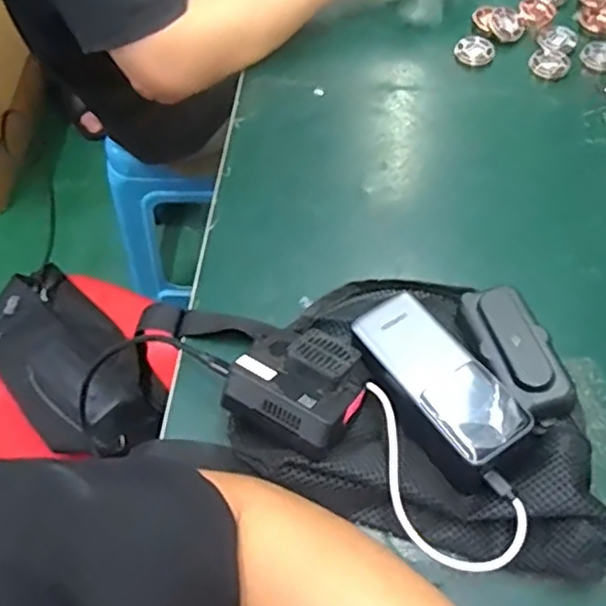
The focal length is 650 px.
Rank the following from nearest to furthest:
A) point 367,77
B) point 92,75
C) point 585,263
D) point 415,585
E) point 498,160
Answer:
point 415,585 → point 585,263 → point 498,160 → point 367,77 → point 92,75

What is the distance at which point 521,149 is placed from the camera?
58.7 cm

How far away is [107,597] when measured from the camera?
0.23 m

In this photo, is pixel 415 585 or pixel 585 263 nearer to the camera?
pixel 415 585

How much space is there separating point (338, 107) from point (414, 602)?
46.2 centimetres

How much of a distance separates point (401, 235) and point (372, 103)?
0.16 meters

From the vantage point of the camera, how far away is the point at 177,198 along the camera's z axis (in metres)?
1.03

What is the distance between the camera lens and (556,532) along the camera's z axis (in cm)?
38.5

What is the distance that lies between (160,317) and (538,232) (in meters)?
0.32

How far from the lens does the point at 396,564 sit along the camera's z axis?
1.023 feet

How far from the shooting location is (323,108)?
627mm

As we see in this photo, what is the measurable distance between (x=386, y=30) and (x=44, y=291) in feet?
1.65

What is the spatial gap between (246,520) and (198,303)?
22.1cm

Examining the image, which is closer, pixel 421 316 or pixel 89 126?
pixel 421 316

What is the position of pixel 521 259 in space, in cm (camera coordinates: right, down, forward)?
(18.1, -3.6, 52.4)

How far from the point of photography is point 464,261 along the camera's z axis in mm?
530

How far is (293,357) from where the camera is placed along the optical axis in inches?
16.51

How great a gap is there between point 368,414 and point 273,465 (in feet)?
0.29

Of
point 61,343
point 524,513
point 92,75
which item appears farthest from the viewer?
point 92,75

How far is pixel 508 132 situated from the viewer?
1.970 feet

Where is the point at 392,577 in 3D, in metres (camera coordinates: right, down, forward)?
(0.042, 0.129, 0.307)

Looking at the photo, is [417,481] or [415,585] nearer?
[415,585]

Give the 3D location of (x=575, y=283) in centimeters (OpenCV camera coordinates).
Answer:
(21.8, -1.6, 50.8)
